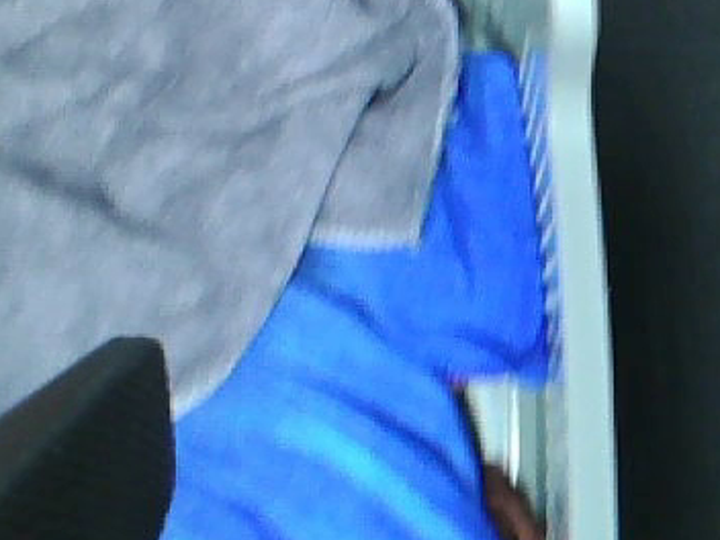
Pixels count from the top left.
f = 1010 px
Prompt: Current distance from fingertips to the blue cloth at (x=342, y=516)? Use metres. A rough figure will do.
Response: 0.23 m

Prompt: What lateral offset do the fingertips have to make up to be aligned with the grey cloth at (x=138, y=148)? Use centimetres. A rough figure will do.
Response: left by 12 cm

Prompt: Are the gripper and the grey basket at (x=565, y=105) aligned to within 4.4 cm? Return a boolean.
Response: true

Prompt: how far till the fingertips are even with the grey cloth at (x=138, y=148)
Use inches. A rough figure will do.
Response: 9 in

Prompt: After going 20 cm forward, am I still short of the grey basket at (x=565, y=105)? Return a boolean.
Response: false

